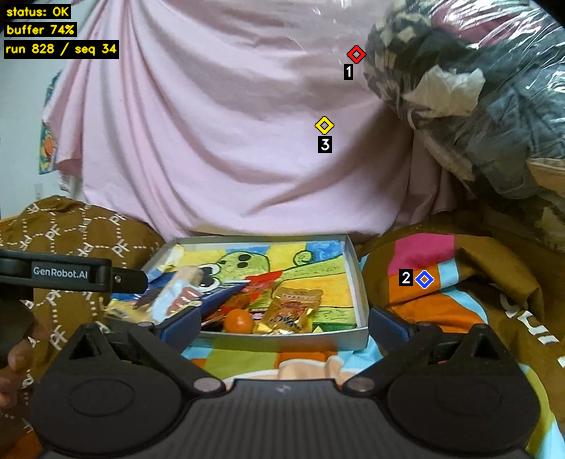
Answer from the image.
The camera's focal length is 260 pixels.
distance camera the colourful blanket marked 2 27.7 centimeters.
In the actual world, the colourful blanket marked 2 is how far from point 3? 35.2 centimeters.
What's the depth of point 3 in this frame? 47.6 centimeters.
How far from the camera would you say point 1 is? 40.8 centimeters.
